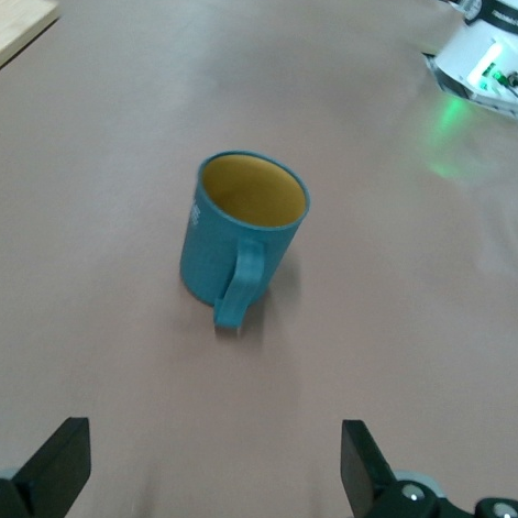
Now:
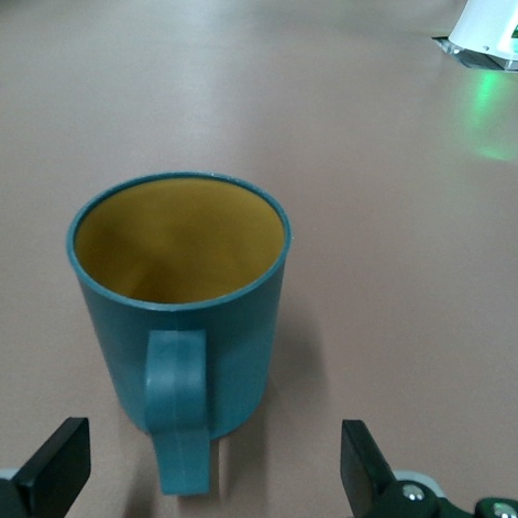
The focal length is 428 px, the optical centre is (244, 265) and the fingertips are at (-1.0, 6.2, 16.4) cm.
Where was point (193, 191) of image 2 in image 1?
[255, 165]
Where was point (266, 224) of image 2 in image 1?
[295, 195]
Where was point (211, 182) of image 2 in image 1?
[267, 162]
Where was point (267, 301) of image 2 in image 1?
[287, 238]
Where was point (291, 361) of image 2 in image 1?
[282, 276]
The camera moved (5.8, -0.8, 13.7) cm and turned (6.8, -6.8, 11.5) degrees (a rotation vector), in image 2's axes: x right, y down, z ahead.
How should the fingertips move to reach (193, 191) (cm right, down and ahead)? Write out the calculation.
In image 1: (255, 165)
Lens distortion: small
Without the rotation = (255, 165) rotated by (-6.8, 6.8, -11.5) degrees = (290, 211)
Disparity in x = 290 - 193 = 97 px
Pixels from centre = 290 - 244 = 46 px
Depth = (focal length × move right - pixels from centre × move ahead) / disparity = (428 × 5.8 - 46 × 13.7) / 97 = (2482.4 - 630.2) / 97 = 1852.2 / 97 = 19.1 cm
Right of the camera = (x - centre x) × depth / focal length = (193 - 244) × 19.1 / 428 = -2.3 cm
Down from the camera = (y - centre y) × depth / focal length = (191 - 265) × 19.1 / 428 = -3.3 cm
From the fingertips = (right, down, depth) - fingertips = (-2.3, -3.3, 19.1) - (-1.0, 6.2, 16.4) = (-1.3, -9.5, 2.7) cm
Between the fingers? no
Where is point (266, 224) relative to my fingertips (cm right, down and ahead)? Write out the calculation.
In image 1: (295, 195)
Lens distortion: small
Without the rotation = (295, 195) rotated by (-6.8, 6.8, -11.5) degrees = (336, 231)
Disparity in x = 336 - 266 = 70 px
Pixels from centre = 336 - 244 = 92 px
Depth = (focal length × move right - pixels from centre × move ahead) / disparity = (428 × 5.8 - 92 × 13.7) / 70 = (2482.4 - 1260.4) / 70 = 1222 / 70 = 17.5 cm
Right of the camera = (x - centre x) × depth / focal length = (266 - 244) × 17.5 / 428 = 0.9 cm
Down from the camera = (y - centre y) × depth / focal length = (224 - 265) × 17.5 / 428 = -1.7 cm
From the fingertips = (right, down, depth) - fingertips = (0.9, -1.7, 17.5) - (-1.0, 6.2, 16.4) = (1.9, -7.9, 1.1) cm
Between the fingers? no
